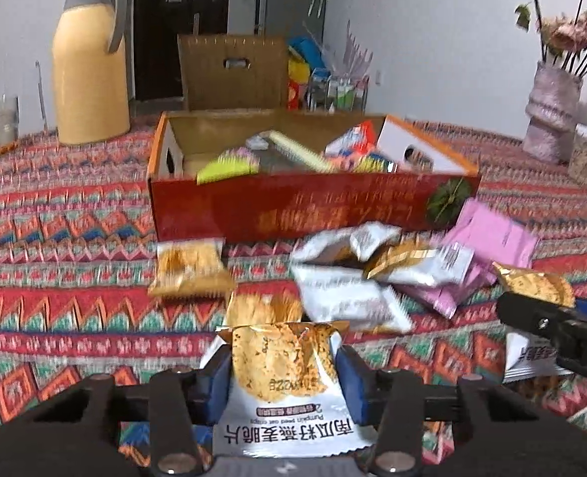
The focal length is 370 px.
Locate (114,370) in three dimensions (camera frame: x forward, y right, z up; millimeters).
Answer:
(200, -109, -79)

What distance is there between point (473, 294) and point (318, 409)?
227mm

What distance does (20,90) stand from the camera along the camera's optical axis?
2.111 metres

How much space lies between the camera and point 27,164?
0.488 m

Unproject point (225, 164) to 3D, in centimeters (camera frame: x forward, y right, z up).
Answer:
(29.9, -5.5, 6.1)

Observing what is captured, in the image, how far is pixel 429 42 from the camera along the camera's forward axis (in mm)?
1422

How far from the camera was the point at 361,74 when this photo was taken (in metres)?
2.174

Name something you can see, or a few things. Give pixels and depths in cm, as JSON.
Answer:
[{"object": "open red snack box", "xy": [309, 211], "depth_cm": 32.8}, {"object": "white-and-gold oat crisp packet", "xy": [281, 374], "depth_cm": 13.2}, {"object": "yellow thermos jug", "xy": [91, 63], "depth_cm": 50.4}]

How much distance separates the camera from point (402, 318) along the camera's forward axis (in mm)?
253

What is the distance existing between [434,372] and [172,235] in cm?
23.1

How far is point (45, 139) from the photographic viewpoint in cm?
60.4

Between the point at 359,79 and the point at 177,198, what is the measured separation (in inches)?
83.43

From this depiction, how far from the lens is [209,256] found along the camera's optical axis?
0.875ft

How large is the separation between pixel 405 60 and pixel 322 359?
1863mm

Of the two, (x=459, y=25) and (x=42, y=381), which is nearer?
(x=42, y=381)

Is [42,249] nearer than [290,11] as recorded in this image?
Yes

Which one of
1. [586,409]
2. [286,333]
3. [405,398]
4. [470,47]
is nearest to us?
[405,398]

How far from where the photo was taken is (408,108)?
1685 mm
